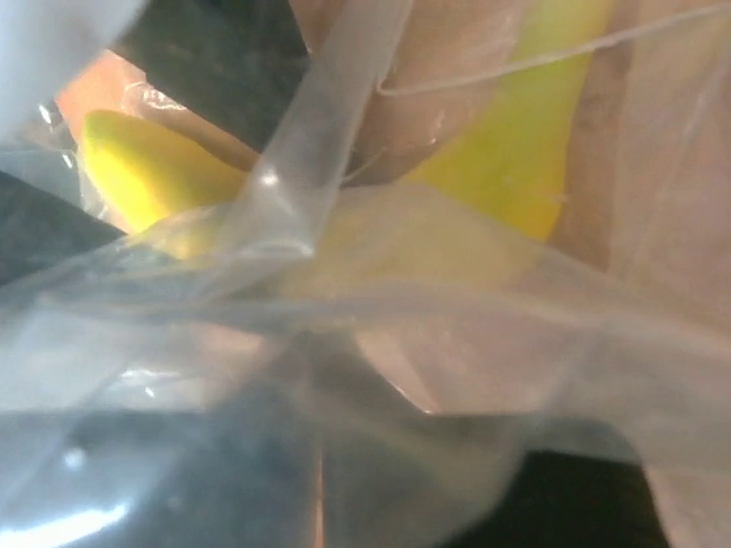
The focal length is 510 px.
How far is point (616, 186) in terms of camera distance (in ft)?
0.350

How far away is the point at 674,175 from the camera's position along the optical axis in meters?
0.100

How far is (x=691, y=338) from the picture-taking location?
4.24 inches

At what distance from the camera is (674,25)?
0.090 m

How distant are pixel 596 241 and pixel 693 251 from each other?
0.060 ft

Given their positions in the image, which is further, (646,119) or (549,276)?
(549,276)

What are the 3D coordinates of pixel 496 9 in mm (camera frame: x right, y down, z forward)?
(27, -55, 105)

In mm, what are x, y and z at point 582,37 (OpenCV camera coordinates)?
(42, -46, 98)

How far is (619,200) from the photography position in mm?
108

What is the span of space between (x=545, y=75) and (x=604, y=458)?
9.1 centimetres

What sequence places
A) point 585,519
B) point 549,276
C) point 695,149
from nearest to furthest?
point 585,519 < point 695,149 < point 549,276

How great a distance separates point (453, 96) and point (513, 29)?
0.019 meters

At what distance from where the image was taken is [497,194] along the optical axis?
4.65 inches

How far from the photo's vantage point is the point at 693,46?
0.296 ft

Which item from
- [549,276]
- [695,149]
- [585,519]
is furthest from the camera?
[549,276]

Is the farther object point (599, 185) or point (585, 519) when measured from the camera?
point (599, 185)

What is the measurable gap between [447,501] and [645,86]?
0.312ft

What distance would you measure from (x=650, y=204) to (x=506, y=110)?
0.035 m

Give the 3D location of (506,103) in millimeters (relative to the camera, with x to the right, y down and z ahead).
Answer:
(31, -37, 111)

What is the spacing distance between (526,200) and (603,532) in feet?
0.314

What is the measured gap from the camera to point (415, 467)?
0.032m

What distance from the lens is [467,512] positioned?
30mm
